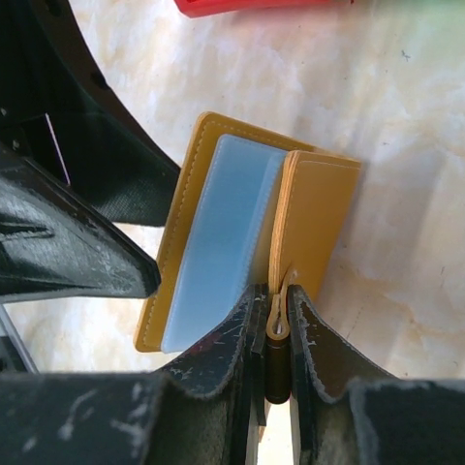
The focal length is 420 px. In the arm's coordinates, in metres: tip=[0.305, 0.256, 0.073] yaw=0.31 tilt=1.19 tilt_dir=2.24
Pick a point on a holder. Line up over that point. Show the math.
Holder: at (323, 202)
Going straight down, the gripper lands at: (363, 297)
Gap right in the image ≈ 0.008 m (measured in the arm's xy plane; from this camera angle, the point appears left of the landing spot)
Gap up in the image ≈ 0.035 m
Image right, in the arm's axes = (cos(yaw), sin(yaw)) = (cos(0.31), sin(0.31)) = (0.952, 0.305)
Image up, in the arm's axes = (-sin(yaw), cos(yaw)) = (-0.305, 0.952)
Move = gap right × image right + gap up × image up = 0.008 × (0.952, 0.305) + 0.035 × (-0.305, 0.952) = (-0.003, 0.036) m
Target = tip + move = (0.305, 0.256) + (-0.003, 0.036) = (0.302, 0.292) m
Distance to move = √((-0.003)² + 0.036²) = 0.036 m
Lined up already (within 0.02 m)? 0.036 ≥ 0.02, so no
